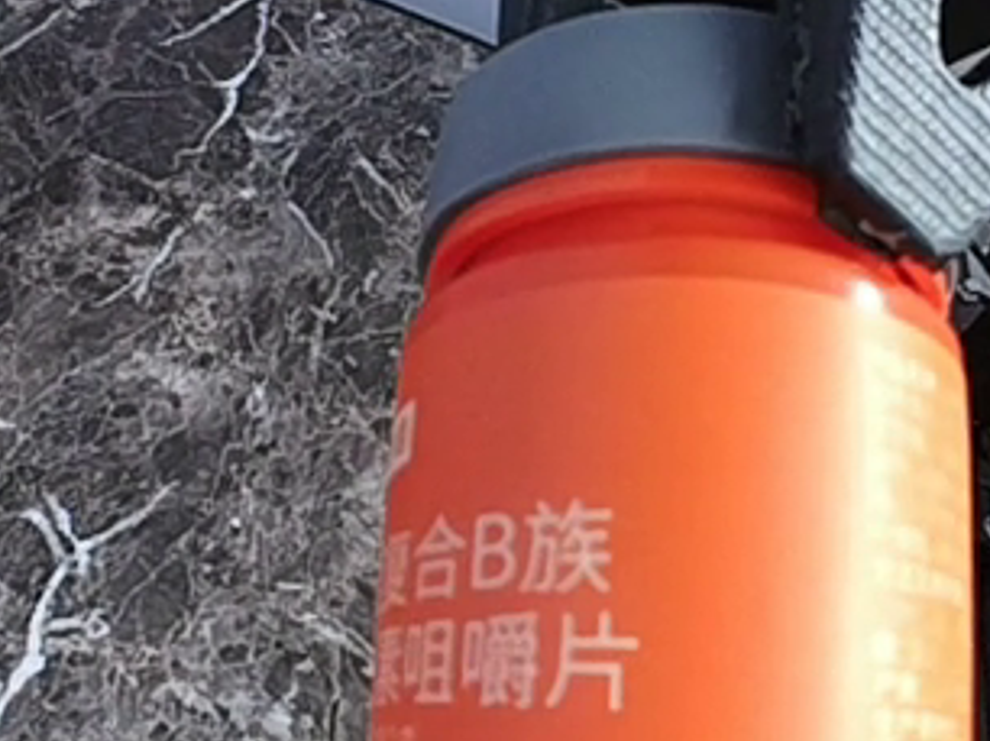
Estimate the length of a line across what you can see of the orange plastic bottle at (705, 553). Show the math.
Actual size: about 4.5 cm
Edges: (386, 553), (968, 553)
Apparent size = 968 - 386 = 582 px
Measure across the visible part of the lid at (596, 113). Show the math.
Actual size: about 3.1 cm
Edges: (433, 158), (783, 63)
Apparent size = sqrt((783 - 433)^2 + (158 - 63)^2) = 363 px
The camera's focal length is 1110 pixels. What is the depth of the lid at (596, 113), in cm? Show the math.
Distance from the camera = focal length * actual size / apparent size = 1110 * 3.1 / 363 = 9.5 cm
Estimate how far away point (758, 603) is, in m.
0.070
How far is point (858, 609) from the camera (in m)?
0.072
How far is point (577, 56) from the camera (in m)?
0.090
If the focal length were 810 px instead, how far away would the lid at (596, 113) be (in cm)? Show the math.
Distance from the camera = focal length * actual size / apparent size = 810 * 3.1 / 363 = 6.9 cm
